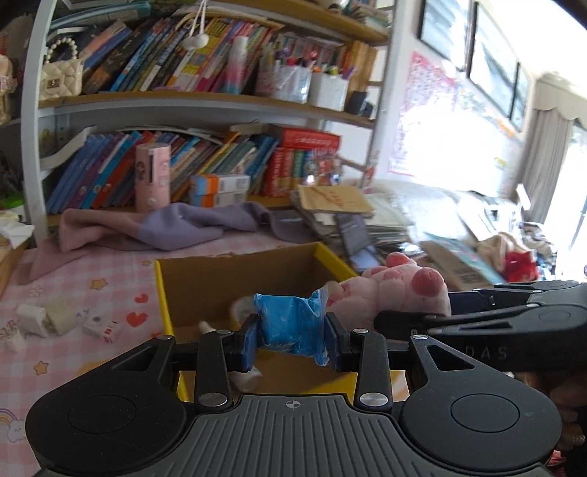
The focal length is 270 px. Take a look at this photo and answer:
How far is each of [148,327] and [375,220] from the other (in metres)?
0.567

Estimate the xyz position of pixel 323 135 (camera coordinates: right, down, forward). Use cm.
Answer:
(9.5, -38.4, 83.9)

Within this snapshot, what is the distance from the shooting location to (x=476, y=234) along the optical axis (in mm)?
1476

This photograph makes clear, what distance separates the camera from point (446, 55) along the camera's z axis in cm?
109.4

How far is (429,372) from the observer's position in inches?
2.66

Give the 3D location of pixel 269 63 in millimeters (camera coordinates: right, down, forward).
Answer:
(-64, -476, 568)

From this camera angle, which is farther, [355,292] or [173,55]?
[173,55]

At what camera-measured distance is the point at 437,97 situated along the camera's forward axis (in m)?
1.242

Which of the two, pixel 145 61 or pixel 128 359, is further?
pixel 145 61

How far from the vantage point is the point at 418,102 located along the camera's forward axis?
47.42 inches

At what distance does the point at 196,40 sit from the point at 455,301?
0.637 metres

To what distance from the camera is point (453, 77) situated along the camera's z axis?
121.7cm

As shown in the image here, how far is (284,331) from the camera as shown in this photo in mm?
129

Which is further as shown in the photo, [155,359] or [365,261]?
[365,261]

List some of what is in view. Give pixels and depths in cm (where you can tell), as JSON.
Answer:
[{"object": "pink checked tablecloth", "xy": [92, 294], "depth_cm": 37.9}, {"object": "crumpled blue packet", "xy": [292, 325], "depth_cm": 13.2}, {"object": "pink plush toy", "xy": [400, 294], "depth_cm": 16.9}, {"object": "small white bottle", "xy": [207, 327]}, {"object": "open yellow cardboard box", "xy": [163, 294]}]

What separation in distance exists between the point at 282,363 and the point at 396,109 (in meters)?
1.297

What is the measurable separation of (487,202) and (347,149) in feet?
5.203

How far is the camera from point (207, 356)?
3.14 inches
